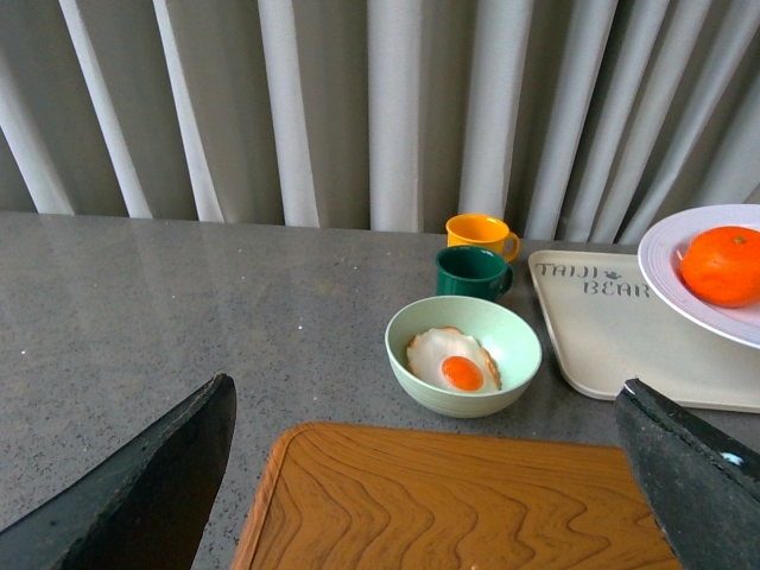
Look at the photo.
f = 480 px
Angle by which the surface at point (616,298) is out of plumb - 89 deg
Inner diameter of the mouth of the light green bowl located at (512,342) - 12.7 centimetres
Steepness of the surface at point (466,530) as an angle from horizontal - 1 deg
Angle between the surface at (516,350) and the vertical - 24 deg
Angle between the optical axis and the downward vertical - 58 deg
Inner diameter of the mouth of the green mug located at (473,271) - 6.7 centimetres
